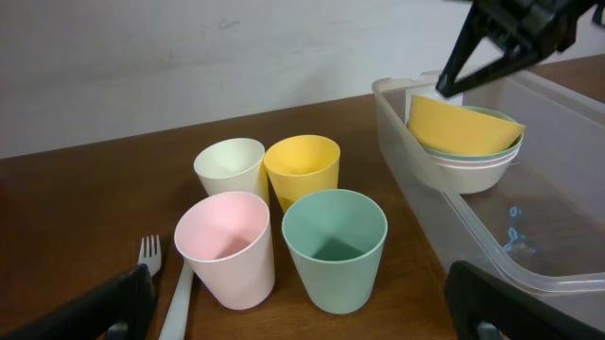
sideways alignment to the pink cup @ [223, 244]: Left by 0.075 m
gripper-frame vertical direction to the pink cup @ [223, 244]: Down
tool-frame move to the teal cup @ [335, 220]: Right by 0.028 m / down by 0.085 m / forward by 0.151 m
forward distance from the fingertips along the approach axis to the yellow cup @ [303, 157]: 0.247 m
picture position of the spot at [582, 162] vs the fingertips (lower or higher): Higher
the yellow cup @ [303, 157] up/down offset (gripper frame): Down by 0.066 m
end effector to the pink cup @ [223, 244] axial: 0.157 m
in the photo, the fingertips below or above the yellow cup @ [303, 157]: Below
